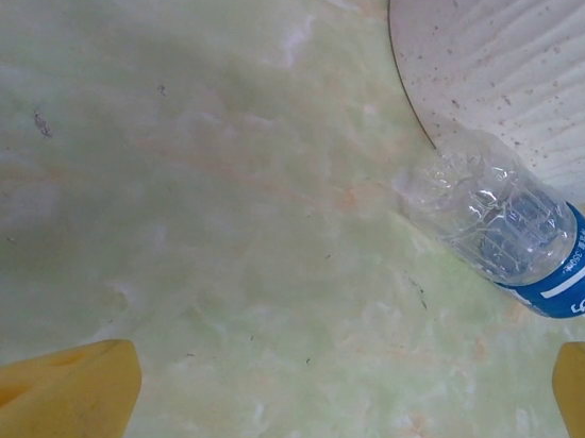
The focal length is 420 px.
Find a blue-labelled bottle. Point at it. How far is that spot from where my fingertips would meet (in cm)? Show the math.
Where the fingertips would meet: at (345, 336), depth ≈ 9.5 cm
Blue-labelled bottle: at (469, 192), depth ≈ 20.4 cm
Forward = object depth − fingertip depth = 20.4 − 9.5 = 10.9 cm
Right of the fingertips ≈ 6.2 cm
Down from the fingertips ≈ -3.6 cm
Straight-line distance = √(forward² + right² + down²) = √(10.9² + 6.2² + (-3.6)²) = 13.0 cm
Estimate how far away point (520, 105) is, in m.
0.214
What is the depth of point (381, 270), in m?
0.217
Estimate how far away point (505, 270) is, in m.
0.223
